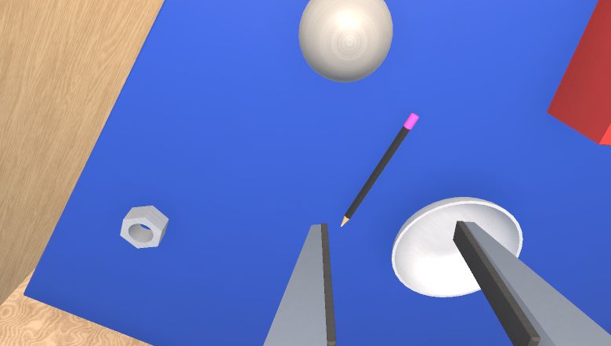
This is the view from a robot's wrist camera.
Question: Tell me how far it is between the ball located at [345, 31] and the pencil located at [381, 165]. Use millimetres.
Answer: Roughly 149 millimetres.

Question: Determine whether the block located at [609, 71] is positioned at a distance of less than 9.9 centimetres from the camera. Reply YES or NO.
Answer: NO

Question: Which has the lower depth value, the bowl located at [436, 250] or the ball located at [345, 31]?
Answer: The nearer one is the ball.

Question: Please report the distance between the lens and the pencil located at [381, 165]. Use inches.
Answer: About 13.0 inches.

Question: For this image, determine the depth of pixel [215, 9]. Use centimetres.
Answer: Roughly 27.1 centimetres from the viewpoint.

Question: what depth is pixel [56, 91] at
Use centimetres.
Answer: 115.4 centimetres or so.

